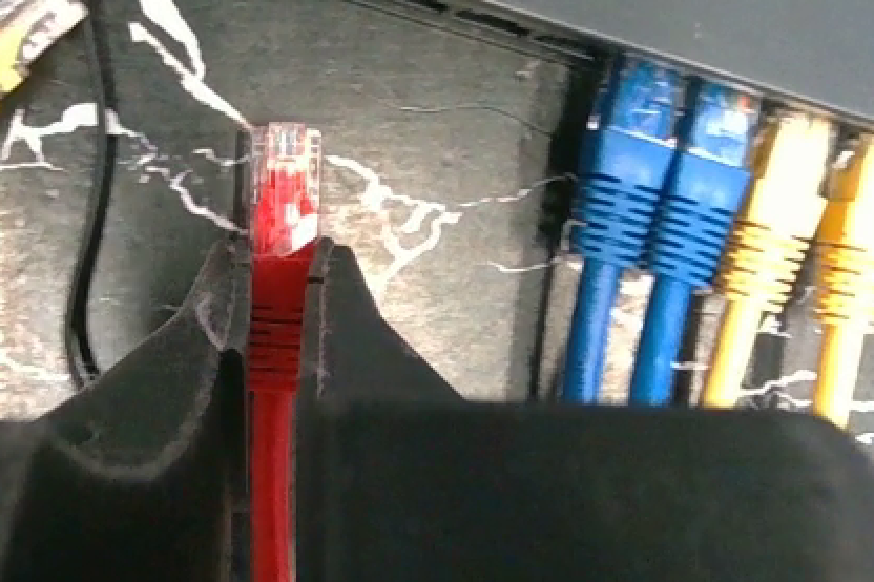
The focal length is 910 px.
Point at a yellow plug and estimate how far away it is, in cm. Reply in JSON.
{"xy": [782, 209], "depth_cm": 15.6}
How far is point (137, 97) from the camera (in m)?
0.16
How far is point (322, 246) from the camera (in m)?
0.14
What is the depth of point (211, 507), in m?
0.07
